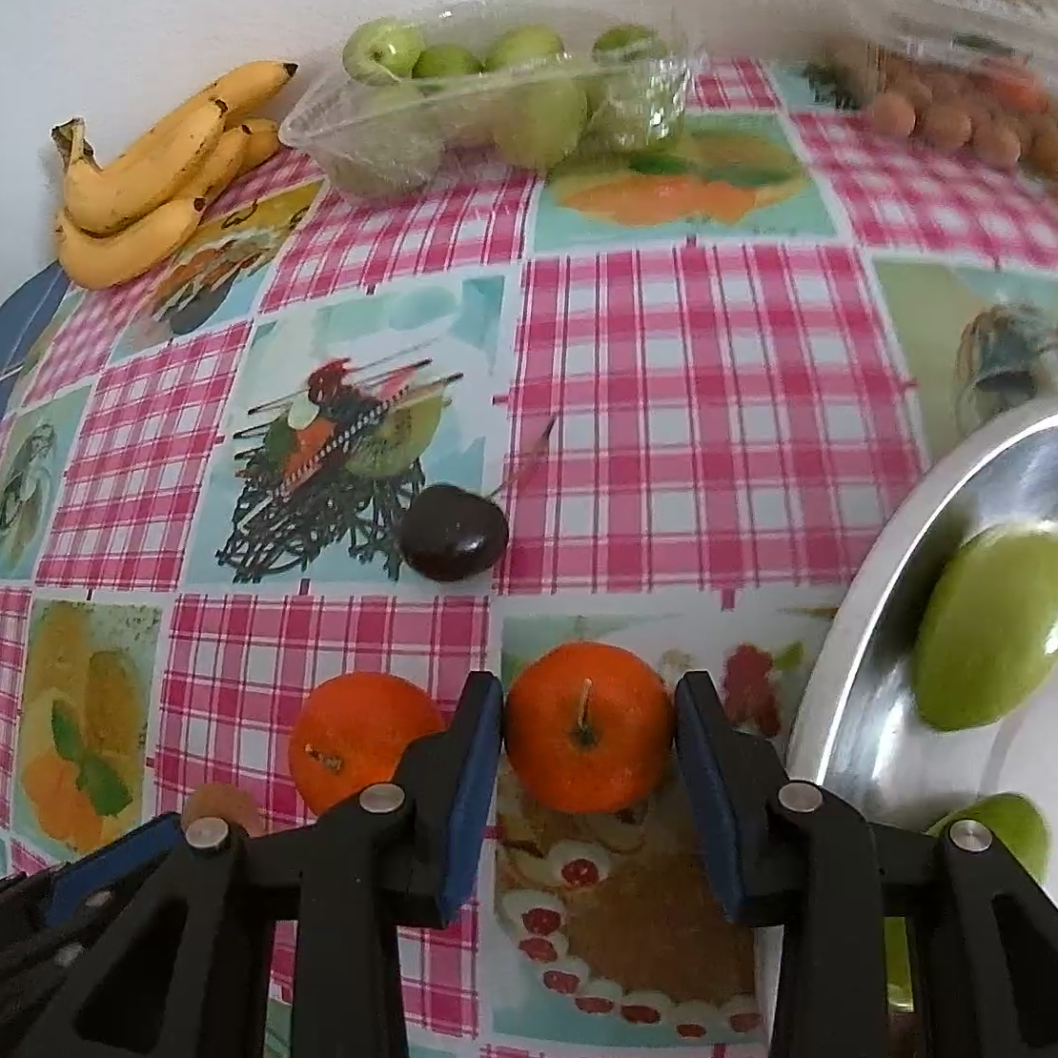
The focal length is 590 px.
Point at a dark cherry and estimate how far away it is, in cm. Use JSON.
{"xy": [455, 533], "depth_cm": 14.5}
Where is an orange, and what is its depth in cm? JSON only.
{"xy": [588, 742], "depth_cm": 11.3}
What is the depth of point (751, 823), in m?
0.075
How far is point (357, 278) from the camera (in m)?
0.215
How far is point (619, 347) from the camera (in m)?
0.180
